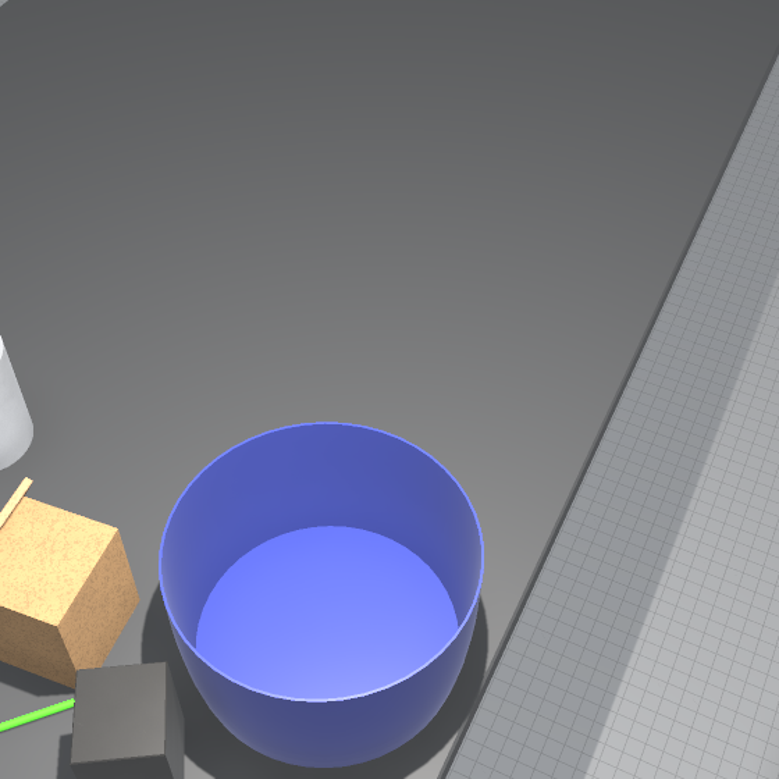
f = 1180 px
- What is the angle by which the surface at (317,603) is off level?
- 0°
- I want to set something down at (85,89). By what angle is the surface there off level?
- 0°
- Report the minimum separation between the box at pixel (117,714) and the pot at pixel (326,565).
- 1 centimetre
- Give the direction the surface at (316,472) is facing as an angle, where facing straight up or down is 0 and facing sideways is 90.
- 87°
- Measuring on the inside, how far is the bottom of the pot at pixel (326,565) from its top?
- 12 centimetres
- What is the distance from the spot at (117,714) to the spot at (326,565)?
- 21 centimetres
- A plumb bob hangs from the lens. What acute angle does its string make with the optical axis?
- 40°
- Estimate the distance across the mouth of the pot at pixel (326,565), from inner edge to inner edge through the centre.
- 20 centimetres
